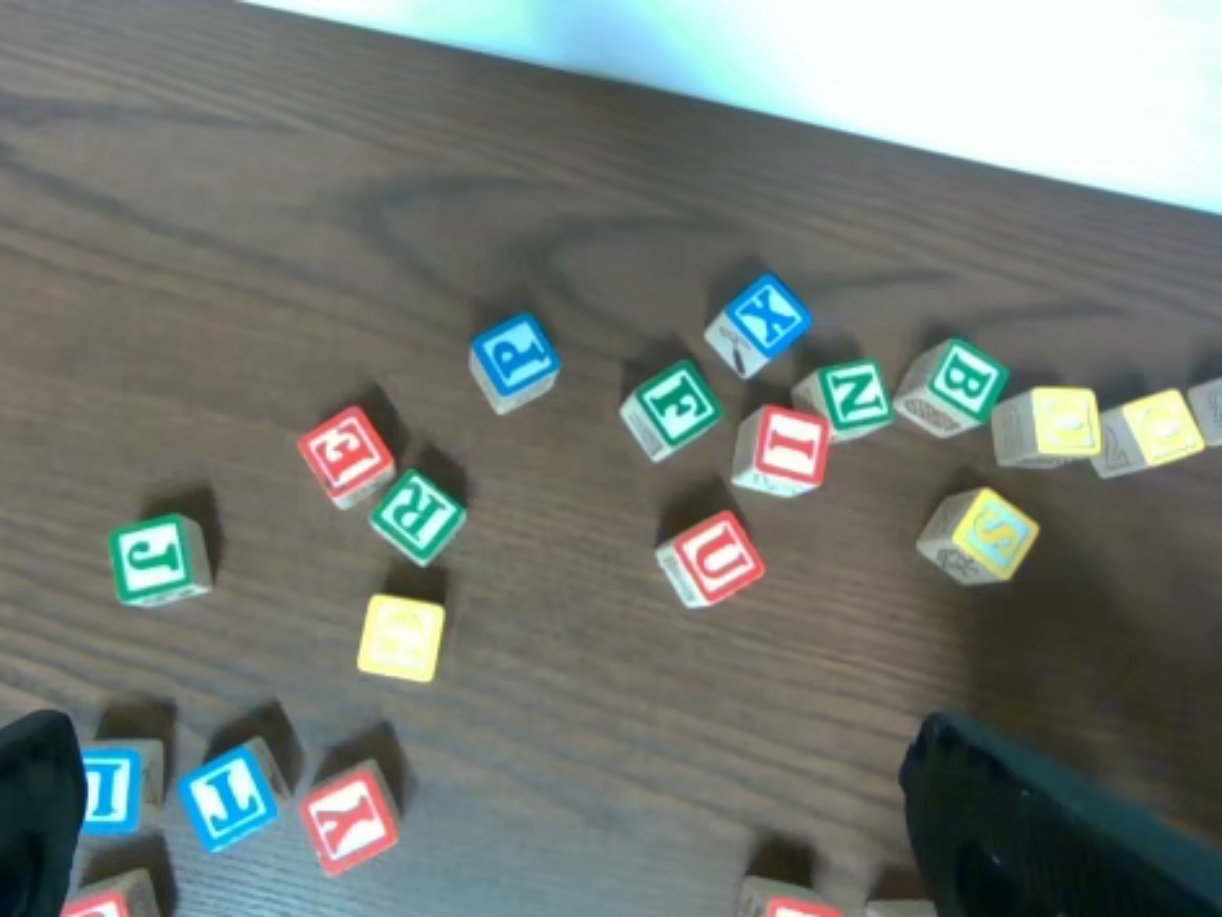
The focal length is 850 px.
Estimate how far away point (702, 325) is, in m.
0.400
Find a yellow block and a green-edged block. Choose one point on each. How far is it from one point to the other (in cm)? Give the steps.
Yellow block: pixel (405, 620), depth ≈ 33.5 cm
Green-edged block: pixel (420, 514), depth ≈ 34.4 cm
Offset across the image ≈ 4.2 cm
Depth offset = 34.4 - 33.5 = 0.9 cm
Total distance = sqrt(offset across the image^2 + depth offset^2) = sqrt(4.2^2 + 0.9^2) = 4.3 cm
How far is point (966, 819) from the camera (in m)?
0.082
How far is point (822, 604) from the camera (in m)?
0.376
